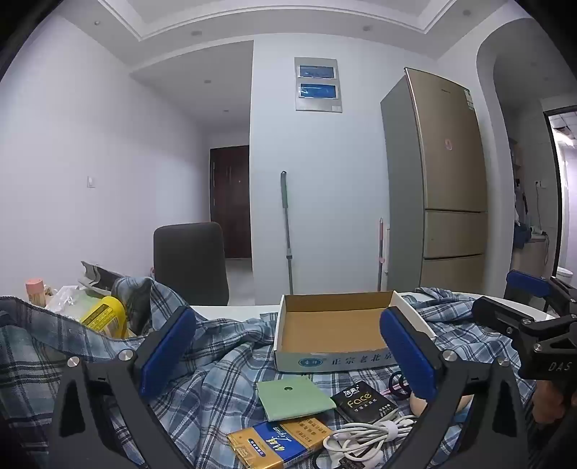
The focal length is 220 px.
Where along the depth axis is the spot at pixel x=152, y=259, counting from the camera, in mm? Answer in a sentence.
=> Seen from the camera, the spot at pixel x=152, y=259 lies at a depth of 2150 millimetres.
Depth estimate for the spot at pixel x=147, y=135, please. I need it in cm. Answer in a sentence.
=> The camera is separated from the spot at pixel x=147, y=135 by 187.4 centimetres.
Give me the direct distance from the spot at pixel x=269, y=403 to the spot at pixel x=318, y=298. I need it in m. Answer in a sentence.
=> The direct distance between the spot at pixel x=269, y=403 and the spot at pixel x=318, y=298 works out to 0.272 metres.
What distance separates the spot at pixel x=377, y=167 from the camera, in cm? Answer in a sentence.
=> The spot at pixel x=377, y=167 is at a depth of 138.7 centimetres.
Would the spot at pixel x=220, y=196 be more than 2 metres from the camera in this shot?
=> Yes.
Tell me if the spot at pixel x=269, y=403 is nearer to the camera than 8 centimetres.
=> No.
